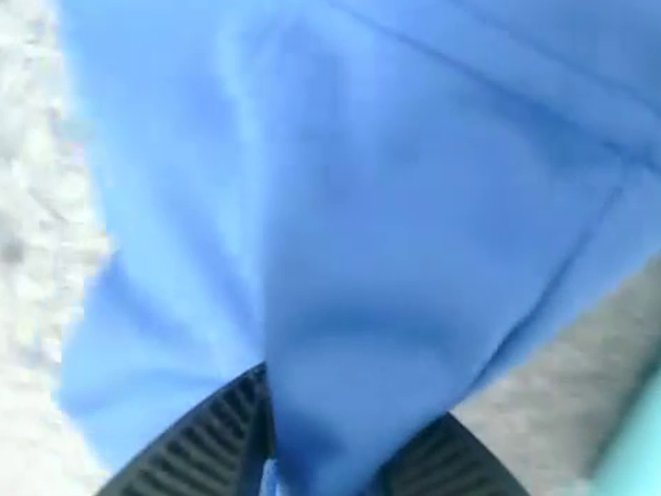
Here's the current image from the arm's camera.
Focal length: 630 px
How much deeper does the spot at (x=83, y=471) sit in the image than the spot at (x=155, y=18)?
A: 11.1 centimetres
B: 7.2 centimetres
-> B
How far away from the viewer does the spot at (x=484, y=457) sit?
A: 10.0 centimetres
B: 1.9 centimetres
C: 5.8 centimetres
D: 3.3 centimetres
-> A
In this picture, how far from the camera is the spot at (x=155, y=270)?
A: 5.0 centimetres
B: 9.6 centimetres
C: 18.4 centimetres
-> C
How far do you reckon the spot at (x=484, y=457) is from the spot at (x=540, y=112)?
A: 18.1 centimetres
B: 9.1 centimetres
-> B
